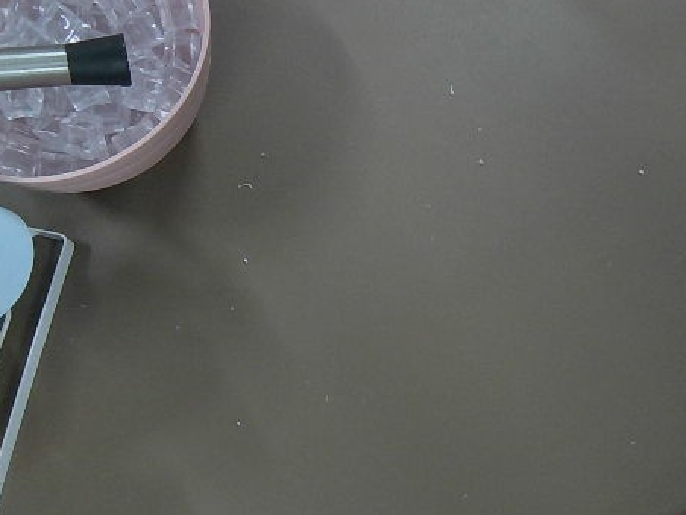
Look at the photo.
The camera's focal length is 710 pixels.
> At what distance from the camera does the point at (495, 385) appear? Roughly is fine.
The depth of the point at (495, 385) is 0.46 m.
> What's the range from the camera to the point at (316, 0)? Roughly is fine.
From where the picture was taken, the point at (316, 0) is about 0.55 m away.
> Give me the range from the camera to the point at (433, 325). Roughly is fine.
The image puts the point at (433, 325) at a depth of 0.48 m.
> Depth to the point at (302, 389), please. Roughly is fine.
The image puts the point at (302, 389) at a depth of 0.47 m.
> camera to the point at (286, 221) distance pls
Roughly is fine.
The point at (286, 221) sits 0.50 m from the camera.
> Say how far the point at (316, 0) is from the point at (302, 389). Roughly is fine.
A straight line from the point at (316, 0) to the point at (302, 389) would be 0.30 m long.
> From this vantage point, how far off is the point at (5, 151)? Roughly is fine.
The z-distance from the camera to the point at (5, 151) is 0.46 m.
